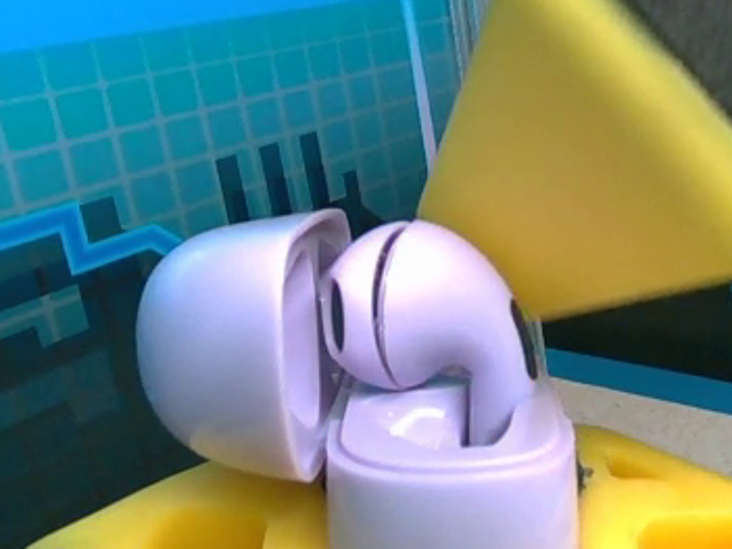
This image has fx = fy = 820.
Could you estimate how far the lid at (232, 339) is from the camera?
about 6.2 centimetres
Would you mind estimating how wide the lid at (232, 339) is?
about 1.5 centimetres
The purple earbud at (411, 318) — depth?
about 6.7 centimetres
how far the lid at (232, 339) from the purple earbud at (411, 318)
about 1.4 centimetres
